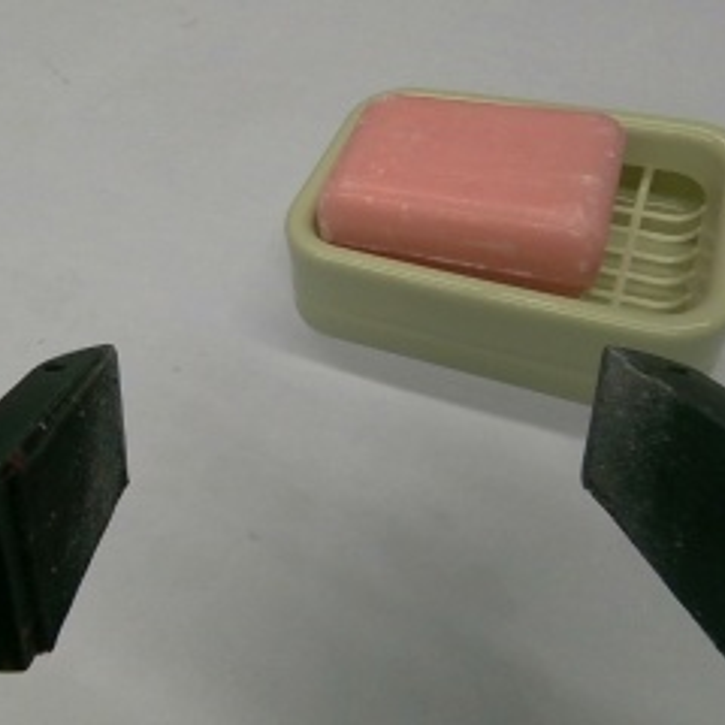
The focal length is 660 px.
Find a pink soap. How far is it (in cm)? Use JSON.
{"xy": [472, 185], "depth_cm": 17.1}
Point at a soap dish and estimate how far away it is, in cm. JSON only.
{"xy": [521, 336], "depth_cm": 17.1}
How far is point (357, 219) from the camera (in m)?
0.18
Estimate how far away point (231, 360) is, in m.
0.21
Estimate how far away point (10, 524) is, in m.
0.07
